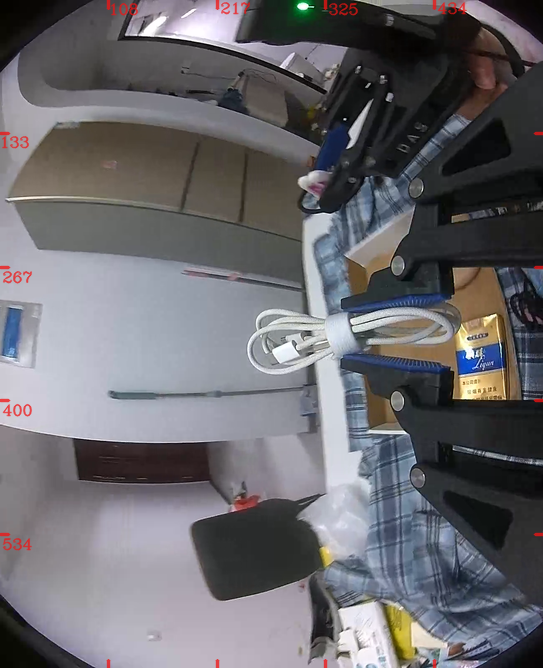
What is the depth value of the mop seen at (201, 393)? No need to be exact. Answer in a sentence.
Along the camera's viewing axis, the mop seen at (201, 393) is 48 inches out.
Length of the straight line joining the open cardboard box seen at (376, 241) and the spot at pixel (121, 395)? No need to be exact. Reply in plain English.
Straight-line distance, the open cardboard box seen at (376, 241) to the spot at pixel (121, 395): 48 inches.
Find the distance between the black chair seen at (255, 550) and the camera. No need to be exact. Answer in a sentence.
Relative to the camera, the black chair seen at (255, 550) sits at a depth of 27 inches.
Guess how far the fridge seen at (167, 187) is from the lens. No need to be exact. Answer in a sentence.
Relative to the camera, the fridge seen at (167, 187) sits at a depth of 32 inches.
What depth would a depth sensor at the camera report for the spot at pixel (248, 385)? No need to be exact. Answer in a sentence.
In camera coordinates, the spot at pixel (248, 385) has a depth of 54 inches.
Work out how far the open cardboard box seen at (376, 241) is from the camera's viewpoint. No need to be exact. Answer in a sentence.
The distance from the camera to the open cardboard box seen at (376, 241) comes out to 12 inches.
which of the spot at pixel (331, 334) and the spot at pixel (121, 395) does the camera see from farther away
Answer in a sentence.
Out of the spot at pixel (331, 334) and the spot at pixel (121, 395), the one further from the camera is the spot at pixel (121, 395).
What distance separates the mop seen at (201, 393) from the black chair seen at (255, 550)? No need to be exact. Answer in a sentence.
The actual distance between the mop seen at (201, 393) and the black chair seen at (255, 550) is close to 31 inches.
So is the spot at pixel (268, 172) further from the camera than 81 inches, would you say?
No.
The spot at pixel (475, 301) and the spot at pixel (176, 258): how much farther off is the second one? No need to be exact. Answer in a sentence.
The distance from the camera to the spot at pixel (176, 258) minus the distance to the spot at pixel (475, 301) comes out to 41 inches.
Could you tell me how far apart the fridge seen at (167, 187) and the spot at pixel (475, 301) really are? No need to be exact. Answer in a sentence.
Taking depth into account, the fridge seen at (167, 187) and the spot at pixel (475, 301) are 41 inches apart.
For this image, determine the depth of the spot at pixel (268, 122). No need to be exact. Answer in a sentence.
By my estimate, the spot at pixel (268, 122) is 52 inches from the camera.
